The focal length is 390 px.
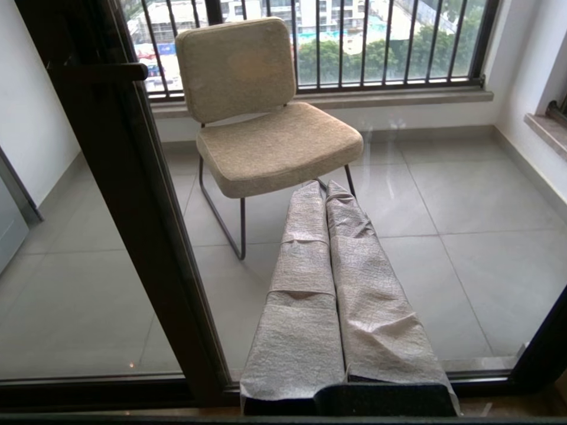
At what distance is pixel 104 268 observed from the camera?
5.456ft

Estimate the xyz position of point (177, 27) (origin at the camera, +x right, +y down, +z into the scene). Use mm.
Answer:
(-551, -963, 2027)

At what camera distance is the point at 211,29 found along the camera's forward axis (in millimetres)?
1614

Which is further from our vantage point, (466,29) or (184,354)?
(466,29)

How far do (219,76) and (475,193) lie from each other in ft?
4.372

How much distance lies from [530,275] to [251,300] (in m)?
1.100

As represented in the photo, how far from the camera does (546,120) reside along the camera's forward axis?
184.7 centimetres

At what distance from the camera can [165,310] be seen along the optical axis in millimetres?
825

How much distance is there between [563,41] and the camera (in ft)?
5.509

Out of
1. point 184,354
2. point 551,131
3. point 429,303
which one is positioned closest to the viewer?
point 184,354

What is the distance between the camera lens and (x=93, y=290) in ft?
5.174

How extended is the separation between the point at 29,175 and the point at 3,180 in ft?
0.677

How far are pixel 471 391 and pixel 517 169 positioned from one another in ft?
4.335

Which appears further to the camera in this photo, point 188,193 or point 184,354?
point 188,193

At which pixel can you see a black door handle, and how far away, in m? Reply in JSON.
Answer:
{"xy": [106, 72], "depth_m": 0.474}

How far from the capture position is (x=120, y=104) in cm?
53.1

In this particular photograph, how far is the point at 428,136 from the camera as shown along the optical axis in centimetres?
224.4

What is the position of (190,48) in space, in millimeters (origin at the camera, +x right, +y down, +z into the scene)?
(-384, -679, 1609)
